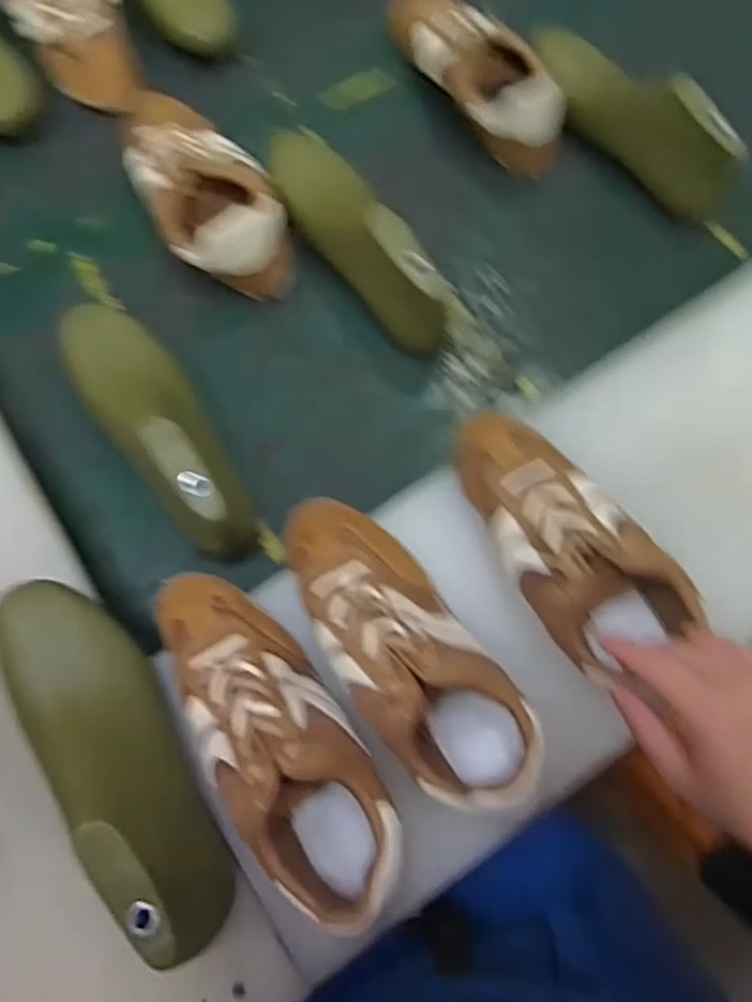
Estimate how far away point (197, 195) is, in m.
0.614
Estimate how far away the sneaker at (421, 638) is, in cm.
46.7
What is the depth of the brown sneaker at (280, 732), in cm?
44.5
